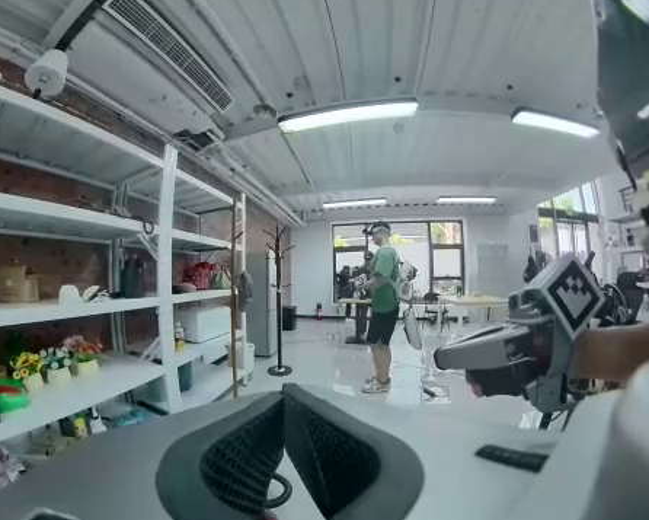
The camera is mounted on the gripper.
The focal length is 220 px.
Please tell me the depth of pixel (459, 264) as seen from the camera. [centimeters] 577.6 centimeters
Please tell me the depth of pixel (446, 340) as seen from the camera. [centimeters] 372.9 centimeters
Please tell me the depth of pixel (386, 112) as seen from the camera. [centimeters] 170.3 centimeters
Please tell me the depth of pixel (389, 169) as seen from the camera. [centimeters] 369.5 centimeters
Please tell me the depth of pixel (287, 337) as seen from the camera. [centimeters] 387.1 centimeters
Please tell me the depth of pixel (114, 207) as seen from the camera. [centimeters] 115.2 centimeters
